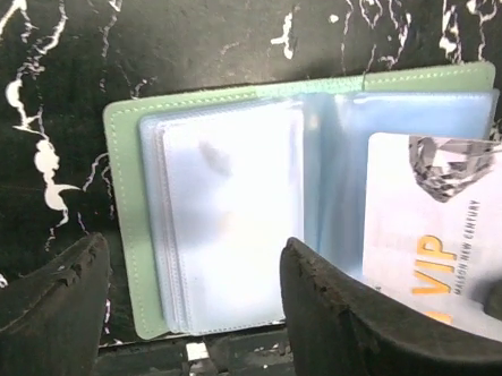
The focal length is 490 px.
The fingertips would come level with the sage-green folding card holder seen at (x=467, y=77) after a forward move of 8.2cm.
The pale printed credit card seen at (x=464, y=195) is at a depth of 14.8cm.
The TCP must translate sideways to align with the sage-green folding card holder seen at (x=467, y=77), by 11.3cm to the right.
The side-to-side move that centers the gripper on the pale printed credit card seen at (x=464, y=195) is 8.3cm to the right.
